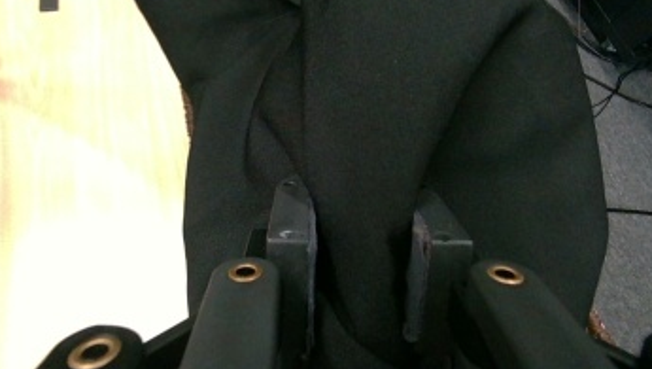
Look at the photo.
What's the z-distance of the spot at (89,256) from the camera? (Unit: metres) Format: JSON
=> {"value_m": 0.392}
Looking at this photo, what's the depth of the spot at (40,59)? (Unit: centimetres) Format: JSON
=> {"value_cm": 46.8}
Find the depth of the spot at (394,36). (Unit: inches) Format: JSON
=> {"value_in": 3.3}
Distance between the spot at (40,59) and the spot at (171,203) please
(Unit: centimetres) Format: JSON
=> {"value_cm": 24.8}
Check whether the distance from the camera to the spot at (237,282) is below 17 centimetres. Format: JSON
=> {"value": true}
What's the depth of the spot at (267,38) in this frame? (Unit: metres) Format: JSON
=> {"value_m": 0.155}
